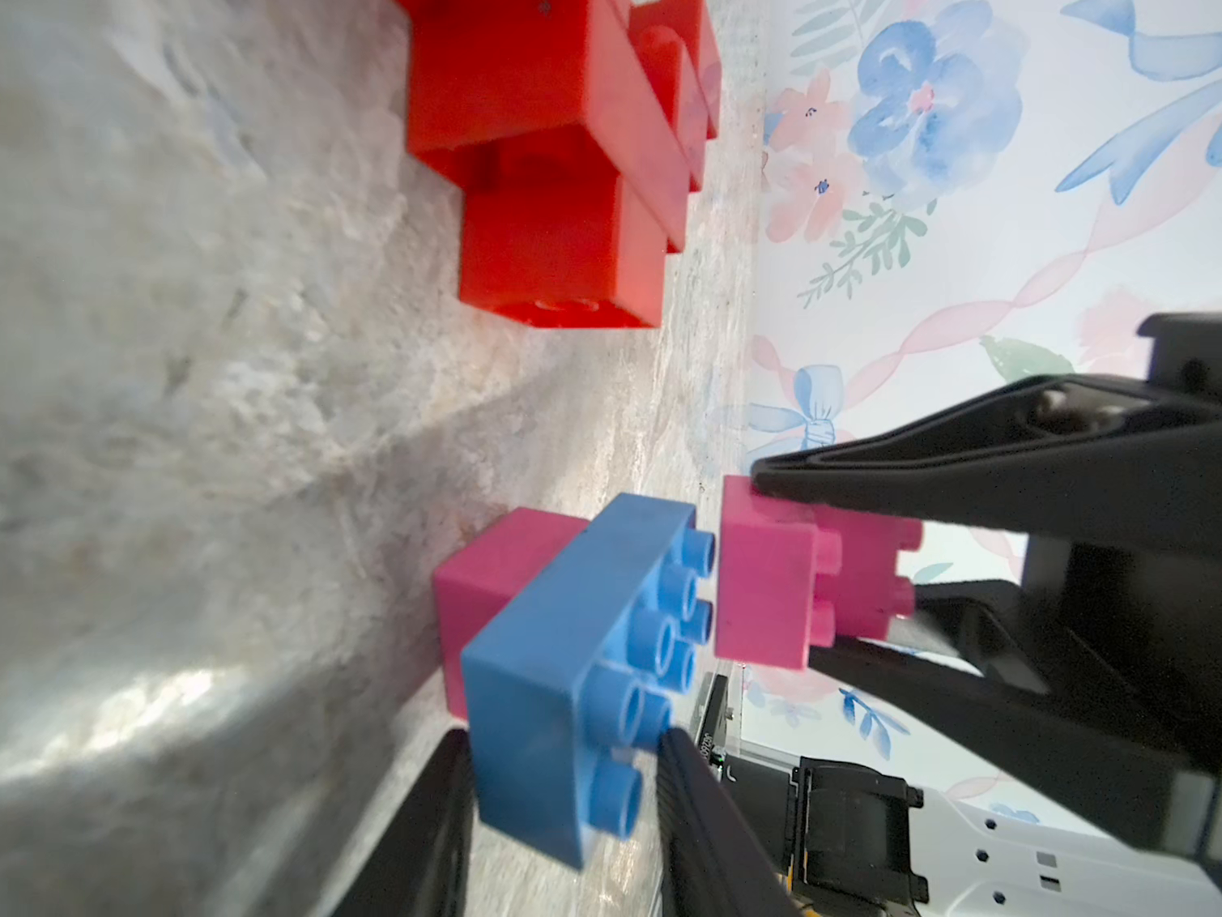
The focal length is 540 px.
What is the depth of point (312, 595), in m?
0.074
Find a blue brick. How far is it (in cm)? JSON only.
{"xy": [580, 655], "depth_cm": 7.6}
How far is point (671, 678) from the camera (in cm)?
10.0
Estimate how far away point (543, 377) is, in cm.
12.9
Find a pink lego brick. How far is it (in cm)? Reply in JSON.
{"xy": [796, 587], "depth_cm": 11.2}
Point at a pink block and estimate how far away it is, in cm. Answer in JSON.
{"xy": [499, 564], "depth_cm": 10.1}
